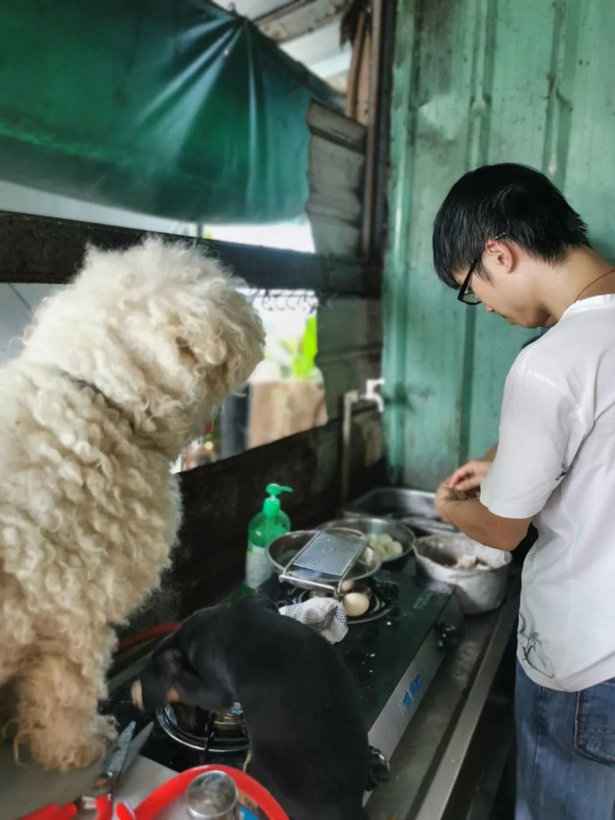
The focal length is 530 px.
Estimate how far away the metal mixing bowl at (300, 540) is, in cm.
153.7
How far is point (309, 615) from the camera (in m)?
1.202
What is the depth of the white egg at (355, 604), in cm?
131.4
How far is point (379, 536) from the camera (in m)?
1.813
